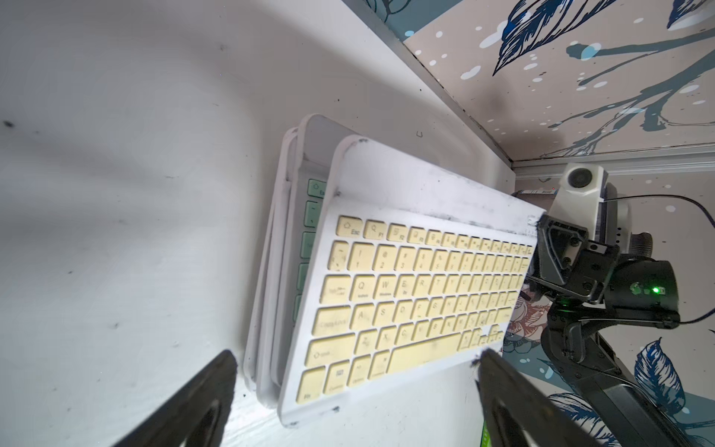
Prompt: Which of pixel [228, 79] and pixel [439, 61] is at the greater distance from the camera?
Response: pixel [439, 61]

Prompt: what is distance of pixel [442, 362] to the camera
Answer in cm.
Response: 20.1

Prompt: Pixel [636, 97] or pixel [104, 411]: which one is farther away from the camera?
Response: pixel [636, 97]

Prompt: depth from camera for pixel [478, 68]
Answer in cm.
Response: 34.6

